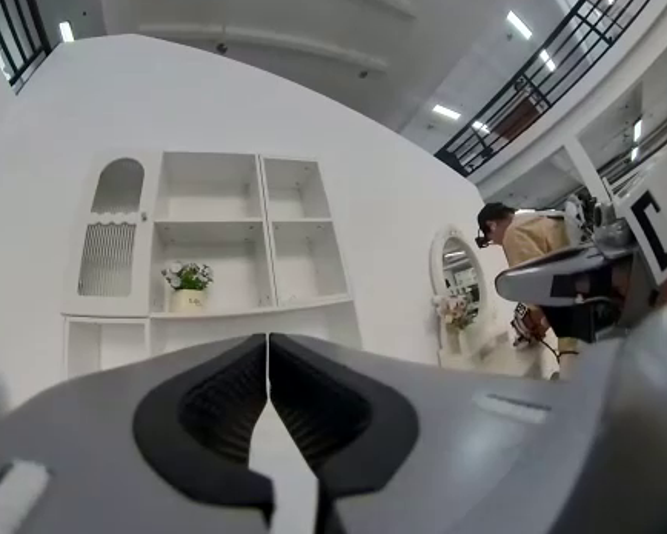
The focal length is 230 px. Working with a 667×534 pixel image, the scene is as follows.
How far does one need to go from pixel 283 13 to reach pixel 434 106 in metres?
4.138

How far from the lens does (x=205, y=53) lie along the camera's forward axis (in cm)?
116.8

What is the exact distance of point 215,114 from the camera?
3.450ft

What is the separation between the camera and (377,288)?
124.1 cm

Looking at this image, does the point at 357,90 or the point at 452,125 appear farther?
the point at 452,125

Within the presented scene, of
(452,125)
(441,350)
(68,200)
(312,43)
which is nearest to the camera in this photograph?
(68,200)

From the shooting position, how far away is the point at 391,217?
1438 millimetres

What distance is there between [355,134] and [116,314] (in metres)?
1.751

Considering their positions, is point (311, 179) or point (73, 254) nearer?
point (73, 254)

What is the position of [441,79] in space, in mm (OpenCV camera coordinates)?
(2892, -4249, 4461)

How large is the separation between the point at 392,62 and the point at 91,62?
549.5 centimetres

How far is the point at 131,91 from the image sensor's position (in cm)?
80.7

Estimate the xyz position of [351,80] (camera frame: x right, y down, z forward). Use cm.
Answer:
(62.4, -408.5, 428.0)

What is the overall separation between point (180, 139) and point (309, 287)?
1022mm

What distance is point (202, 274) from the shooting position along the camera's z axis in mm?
699

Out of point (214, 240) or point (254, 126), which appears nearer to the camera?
point (214, 240)

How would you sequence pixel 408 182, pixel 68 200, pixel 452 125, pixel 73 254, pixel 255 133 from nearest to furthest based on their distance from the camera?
pixel 73 254 → pixel 68 200 → pixel 255 133 → pixel 408 182 → pixel 452 125

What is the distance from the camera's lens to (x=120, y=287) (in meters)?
0.505

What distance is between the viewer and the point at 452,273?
1540 mm

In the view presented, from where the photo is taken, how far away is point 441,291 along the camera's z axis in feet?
4.641

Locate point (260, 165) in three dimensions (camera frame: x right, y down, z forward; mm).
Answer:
(-284, -409, 842)

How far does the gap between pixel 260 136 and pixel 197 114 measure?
1.344 ft

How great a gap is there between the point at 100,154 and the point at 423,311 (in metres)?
1.738
